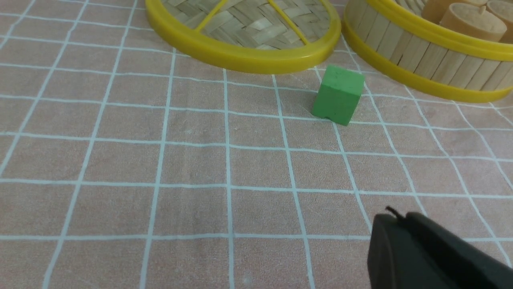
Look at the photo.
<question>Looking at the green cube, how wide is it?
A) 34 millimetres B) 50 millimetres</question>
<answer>A) 34 millimetres</answer>
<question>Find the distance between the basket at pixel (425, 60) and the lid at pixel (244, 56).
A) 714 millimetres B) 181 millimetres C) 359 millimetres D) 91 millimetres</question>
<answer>B) 181 millimetres</answer>
